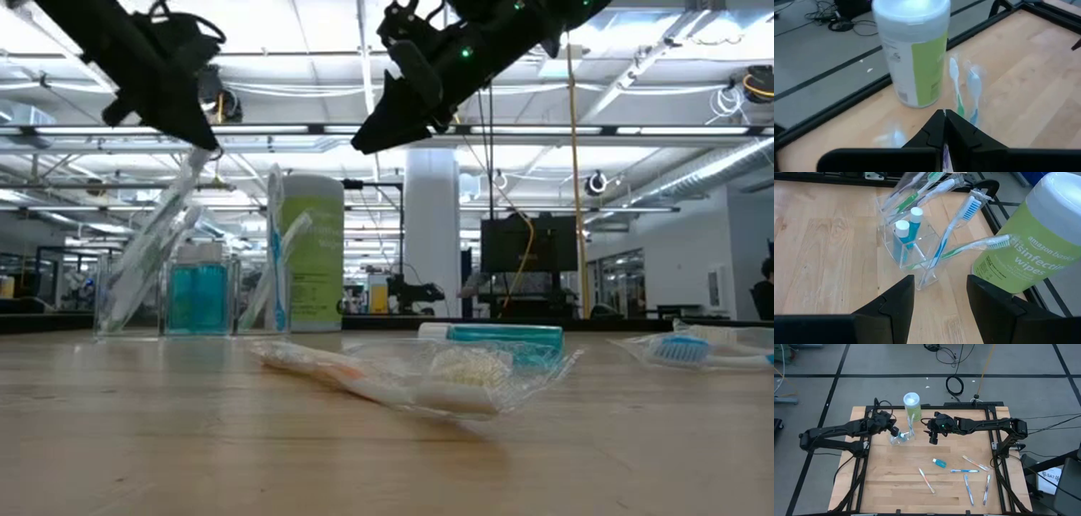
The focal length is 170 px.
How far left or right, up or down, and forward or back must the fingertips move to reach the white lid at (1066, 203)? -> right by 138 mm; up by 44 mm; forward by 84 mm
